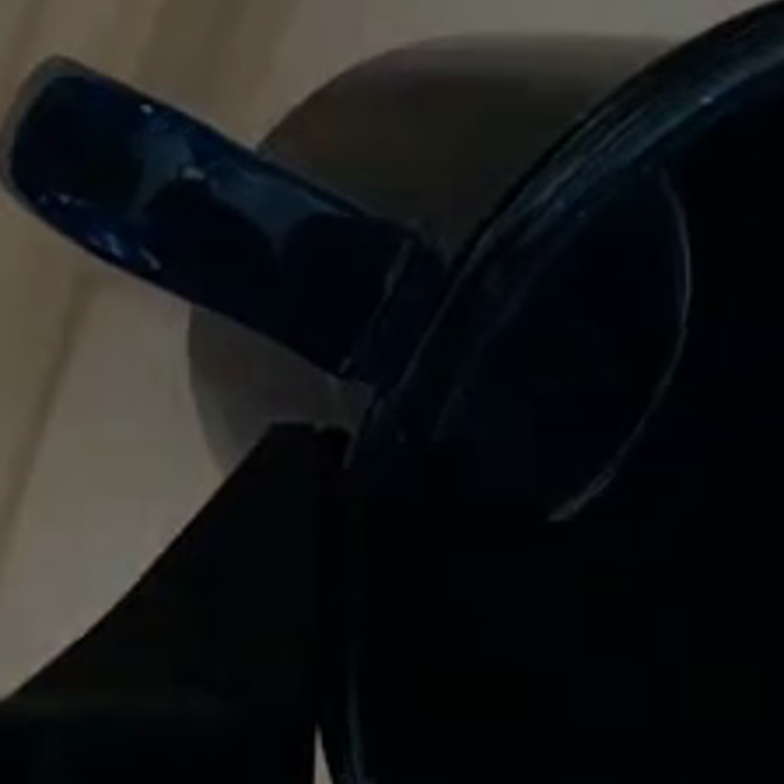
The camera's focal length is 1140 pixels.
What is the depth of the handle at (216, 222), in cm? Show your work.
Actual span ≈ 1.4 cm
Edges: (180, 295), (252, 151)
Apparent span = √((252 − 180)² + (295 − 151)²) = 161 px
Distance from the camera = focal length × actual span ÷ apparent span = 1140 × 1.4 ÷ 161 = 9.9 cm
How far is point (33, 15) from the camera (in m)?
0.227
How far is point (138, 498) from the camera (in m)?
0.227
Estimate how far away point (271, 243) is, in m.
0.099
